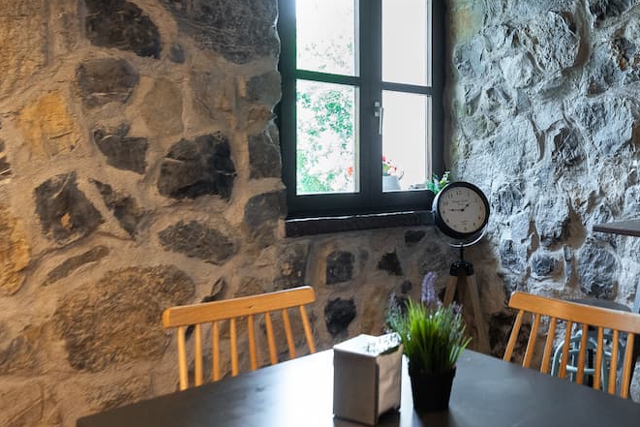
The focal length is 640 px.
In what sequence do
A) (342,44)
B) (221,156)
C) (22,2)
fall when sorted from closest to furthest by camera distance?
(22,2) → (221,156) → (342,44)

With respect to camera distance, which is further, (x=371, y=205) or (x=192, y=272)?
(x=371, y=205)

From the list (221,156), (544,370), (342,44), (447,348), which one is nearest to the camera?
(447,348)

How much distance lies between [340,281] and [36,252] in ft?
3.36

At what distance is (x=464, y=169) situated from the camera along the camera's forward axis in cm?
288

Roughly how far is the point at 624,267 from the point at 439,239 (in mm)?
824

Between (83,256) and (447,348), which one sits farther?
(83,256)

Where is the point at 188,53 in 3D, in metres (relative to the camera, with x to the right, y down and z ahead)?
(-0.40, -0.52, 2.15)

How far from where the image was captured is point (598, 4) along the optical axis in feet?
7.35

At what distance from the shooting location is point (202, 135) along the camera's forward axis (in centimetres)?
219

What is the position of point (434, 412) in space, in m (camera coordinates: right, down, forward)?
(0.22, 0.37, 1.22)

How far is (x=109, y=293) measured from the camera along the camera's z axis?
2.07 metres

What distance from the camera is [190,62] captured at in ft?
7.06

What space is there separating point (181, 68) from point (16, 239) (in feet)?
2.20

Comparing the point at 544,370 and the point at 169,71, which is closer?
the point at 544,370

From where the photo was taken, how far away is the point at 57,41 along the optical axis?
1942mm

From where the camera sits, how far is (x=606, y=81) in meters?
2.25

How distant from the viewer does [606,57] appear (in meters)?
2.24

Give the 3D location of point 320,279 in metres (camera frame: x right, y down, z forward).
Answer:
(0.02, 0.24, 2.48)

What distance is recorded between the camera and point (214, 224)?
87.9 inches

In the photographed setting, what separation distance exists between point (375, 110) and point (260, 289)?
0.90 m

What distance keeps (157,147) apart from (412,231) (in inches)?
43.1

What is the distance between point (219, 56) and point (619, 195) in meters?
1.51
